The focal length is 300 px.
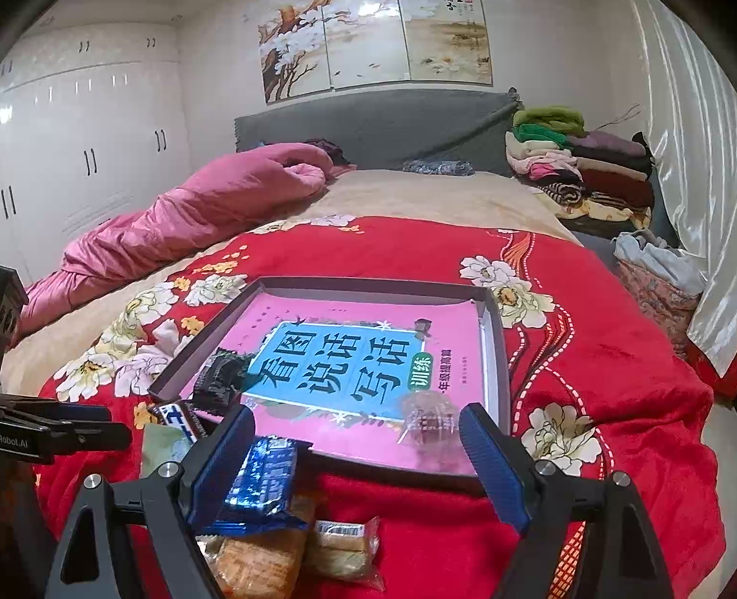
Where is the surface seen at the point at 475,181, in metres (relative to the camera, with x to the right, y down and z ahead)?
(0.516, -0.577, 1.299)

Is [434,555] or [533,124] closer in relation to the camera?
[434,555]

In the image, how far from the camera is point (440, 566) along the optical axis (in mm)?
113

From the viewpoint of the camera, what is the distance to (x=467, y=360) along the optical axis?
259mm

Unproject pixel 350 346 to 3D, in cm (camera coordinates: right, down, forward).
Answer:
(-1.8, 4.7, 29.2)

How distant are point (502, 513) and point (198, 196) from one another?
2.835 ft

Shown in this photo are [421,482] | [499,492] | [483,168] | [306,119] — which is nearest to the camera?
[499,492]

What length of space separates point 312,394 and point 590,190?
1711mm

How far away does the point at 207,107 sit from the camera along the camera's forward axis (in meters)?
2.062

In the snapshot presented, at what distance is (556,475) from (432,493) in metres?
0.110

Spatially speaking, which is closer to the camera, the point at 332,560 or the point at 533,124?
the point at 332,560

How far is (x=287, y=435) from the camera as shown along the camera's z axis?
0.207 m

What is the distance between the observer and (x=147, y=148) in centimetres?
181.6

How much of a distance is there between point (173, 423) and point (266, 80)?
2729 millimetres

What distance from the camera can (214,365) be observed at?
0.790ft

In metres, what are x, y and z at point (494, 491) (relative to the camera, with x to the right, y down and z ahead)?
(0.040, 0.058, 0.071)

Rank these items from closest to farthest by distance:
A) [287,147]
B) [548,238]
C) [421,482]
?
1. [421,482]
2. [548,238]
3. [287,147]

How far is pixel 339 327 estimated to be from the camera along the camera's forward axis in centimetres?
32.4

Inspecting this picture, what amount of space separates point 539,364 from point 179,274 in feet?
1.852

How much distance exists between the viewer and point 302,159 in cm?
122.8

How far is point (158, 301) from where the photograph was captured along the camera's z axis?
38.4 cm

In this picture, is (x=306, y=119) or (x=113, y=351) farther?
(x=306, y=119)

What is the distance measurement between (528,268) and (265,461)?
0.464 metres
